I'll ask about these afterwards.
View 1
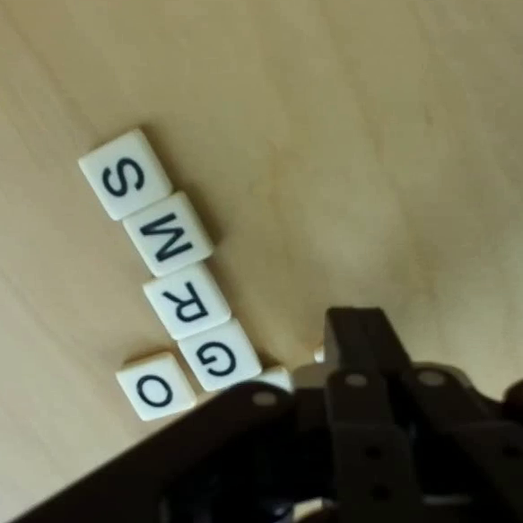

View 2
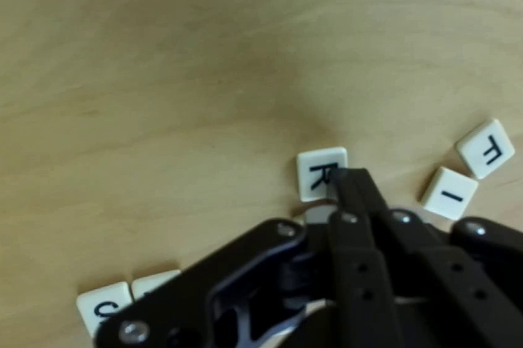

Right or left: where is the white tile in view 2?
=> Right
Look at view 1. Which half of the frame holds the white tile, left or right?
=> Left
